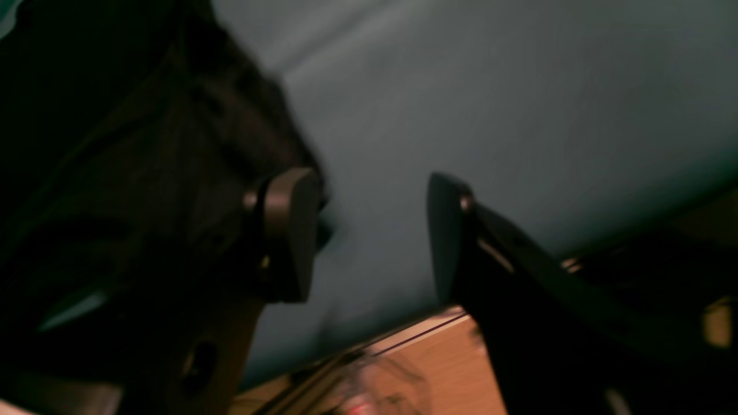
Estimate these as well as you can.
> please estimate depth for the spot at pixel <590, 77>
(1) 3.9 in
(2) 2.5 in
(3) 6.1 in
3
> Could you work out the distance between the spot at pixel <323, 212> and the spot at pixel <590, 77>?
(1) 2.9 in
(2) 6.1 in
(3) 1.4 in
2
> Distance of the spot at pixel <655, 119> from the lens?
(1) 3.8 in
(2) 5.7 in
2
